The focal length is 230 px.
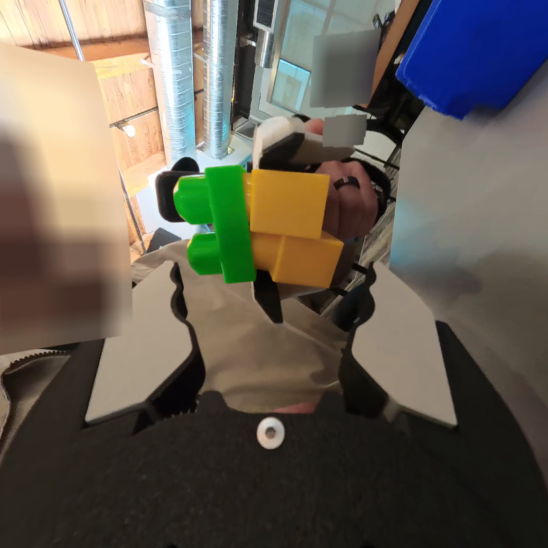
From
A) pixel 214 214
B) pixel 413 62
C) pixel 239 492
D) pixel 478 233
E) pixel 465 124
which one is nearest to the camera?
pixel 239 492

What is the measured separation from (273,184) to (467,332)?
0.478 ft

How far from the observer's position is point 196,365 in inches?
2.81

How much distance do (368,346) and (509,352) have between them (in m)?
0.095

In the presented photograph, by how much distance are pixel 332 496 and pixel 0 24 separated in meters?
3.121

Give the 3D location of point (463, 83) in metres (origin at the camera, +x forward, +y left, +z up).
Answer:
(0.213, -0.175, 0.176)

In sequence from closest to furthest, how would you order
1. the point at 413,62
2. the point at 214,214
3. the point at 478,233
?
the point at 214,214 < the point at 478,233 < the point at 413,62

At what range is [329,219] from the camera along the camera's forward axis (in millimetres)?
184

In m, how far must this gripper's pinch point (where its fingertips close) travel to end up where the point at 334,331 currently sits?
0.254

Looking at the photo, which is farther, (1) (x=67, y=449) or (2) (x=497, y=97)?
(2) (x=497, y=97)

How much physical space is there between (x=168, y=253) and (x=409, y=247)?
1.234 ft

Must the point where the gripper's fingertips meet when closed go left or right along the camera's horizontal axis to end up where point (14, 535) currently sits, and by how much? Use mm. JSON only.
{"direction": "left", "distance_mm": 44}

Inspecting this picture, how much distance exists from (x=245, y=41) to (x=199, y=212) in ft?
16.616

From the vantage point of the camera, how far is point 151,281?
0.102 meters

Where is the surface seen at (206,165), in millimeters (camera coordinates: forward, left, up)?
(3692, 1084, 1749)

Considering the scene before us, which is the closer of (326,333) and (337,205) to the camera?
(337,205)

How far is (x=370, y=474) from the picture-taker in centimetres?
4.3

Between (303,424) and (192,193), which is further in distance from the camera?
(192,193)

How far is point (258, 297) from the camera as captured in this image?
14.2cm

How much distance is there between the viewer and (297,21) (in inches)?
151.93

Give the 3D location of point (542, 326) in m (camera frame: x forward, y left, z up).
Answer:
(0.105, -0.122, -0.024)

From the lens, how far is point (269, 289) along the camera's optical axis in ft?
0.478

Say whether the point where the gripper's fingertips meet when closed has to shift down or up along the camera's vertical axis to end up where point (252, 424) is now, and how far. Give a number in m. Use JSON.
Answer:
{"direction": "down", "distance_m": 0.043}

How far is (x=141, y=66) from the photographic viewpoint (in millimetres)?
2450

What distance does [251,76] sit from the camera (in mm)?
4173

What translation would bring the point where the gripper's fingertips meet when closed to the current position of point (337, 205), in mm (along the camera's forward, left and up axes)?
(37, -50, 45)

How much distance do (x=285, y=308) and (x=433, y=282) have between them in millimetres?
205
